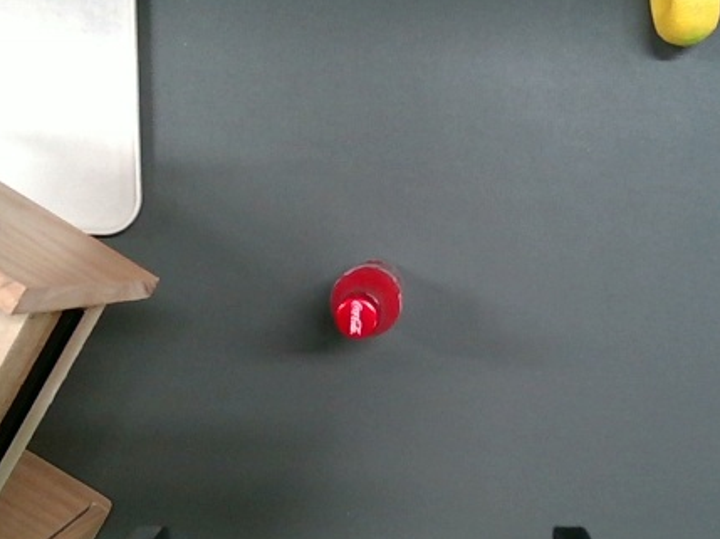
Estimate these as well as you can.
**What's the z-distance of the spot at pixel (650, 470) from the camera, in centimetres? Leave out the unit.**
58.2

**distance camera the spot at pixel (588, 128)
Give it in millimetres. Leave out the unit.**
567

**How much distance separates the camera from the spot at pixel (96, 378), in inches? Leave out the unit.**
24.3

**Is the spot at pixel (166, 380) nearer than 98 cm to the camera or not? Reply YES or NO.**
YES

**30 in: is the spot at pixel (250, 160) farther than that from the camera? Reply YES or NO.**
NO

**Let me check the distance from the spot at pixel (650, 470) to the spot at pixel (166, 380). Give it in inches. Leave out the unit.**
18.2

